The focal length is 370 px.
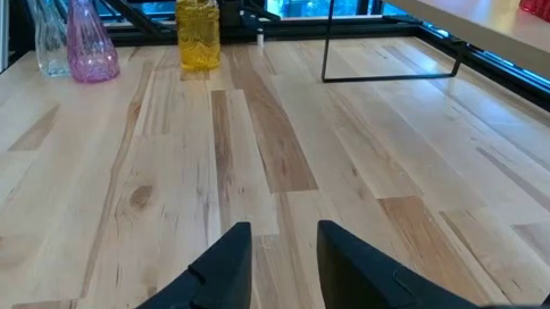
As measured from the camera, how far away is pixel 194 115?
1.451 feet

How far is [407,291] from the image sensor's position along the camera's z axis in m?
0.07

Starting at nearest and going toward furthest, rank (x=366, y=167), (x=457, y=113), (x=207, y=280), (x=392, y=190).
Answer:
(x=207, y=280), (x=392, y=190), (x=366, y=167), (x=457, y=113)

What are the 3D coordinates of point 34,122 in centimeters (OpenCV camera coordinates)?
(-28.3, -3.9, 41.5)

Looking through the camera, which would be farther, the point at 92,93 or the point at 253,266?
the point at 92,93

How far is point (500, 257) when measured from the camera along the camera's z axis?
0.877 feet

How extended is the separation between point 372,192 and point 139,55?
0.48 m

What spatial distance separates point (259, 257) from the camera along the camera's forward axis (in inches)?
10.14

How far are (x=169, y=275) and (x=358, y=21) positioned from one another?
665mm

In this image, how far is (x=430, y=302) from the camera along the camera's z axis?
0.06 m

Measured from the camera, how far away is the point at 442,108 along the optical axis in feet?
1.56

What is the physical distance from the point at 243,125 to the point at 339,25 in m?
0.42

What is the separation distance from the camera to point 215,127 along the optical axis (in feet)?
1.36

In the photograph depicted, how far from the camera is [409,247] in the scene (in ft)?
0.89

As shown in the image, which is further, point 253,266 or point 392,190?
point 392,190

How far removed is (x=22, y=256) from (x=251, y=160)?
206 mm

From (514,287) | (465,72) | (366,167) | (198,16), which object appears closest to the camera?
(514,287)

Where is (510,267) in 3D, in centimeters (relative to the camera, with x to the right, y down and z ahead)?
(16.2, 7.8, 25.9)

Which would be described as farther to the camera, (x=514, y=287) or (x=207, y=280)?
(x=514, y=287)

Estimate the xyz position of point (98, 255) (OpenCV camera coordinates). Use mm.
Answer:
(-126, 72, 251)

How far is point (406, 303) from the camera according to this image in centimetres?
6.1

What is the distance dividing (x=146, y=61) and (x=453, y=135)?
1.527 feet

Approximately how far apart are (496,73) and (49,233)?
0.61 metres
